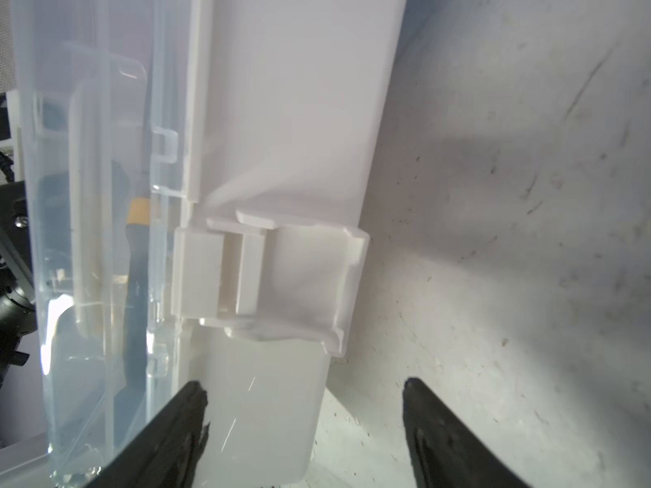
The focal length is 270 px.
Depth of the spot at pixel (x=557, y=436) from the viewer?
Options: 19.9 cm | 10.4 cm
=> 10.4 cm
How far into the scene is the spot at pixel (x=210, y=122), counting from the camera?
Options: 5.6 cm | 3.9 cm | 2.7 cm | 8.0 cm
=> 8.0 cm
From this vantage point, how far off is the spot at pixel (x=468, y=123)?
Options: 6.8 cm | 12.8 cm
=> 12.8 cm
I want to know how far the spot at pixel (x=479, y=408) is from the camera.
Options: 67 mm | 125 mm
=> 125 mm
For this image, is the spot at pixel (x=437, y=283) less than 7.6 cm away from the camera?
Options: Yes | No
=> No
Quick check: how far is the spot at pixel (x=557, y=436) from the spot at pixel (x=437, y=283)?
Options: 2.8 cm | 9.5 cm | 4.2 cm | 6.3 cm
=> 6.3 cm
